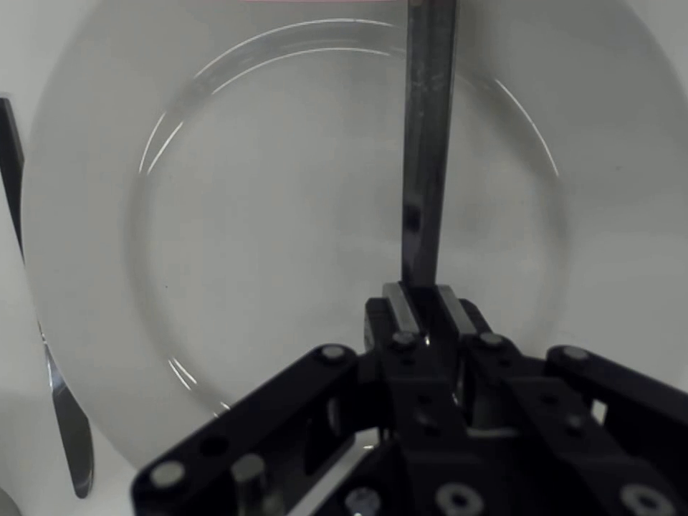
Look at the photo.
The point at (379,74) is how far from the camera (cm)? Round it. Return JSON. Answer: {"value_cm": 19}
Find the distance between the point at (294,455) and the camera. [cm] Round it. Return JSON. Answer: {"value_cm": 10}
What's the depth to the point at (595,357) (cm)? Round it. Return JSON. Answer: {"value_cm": 12}
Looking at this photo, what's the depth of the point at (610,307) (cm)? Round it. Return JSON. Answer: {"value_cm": 18}
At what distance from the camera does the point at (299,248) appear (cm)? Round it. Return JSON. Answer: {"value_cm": 20}
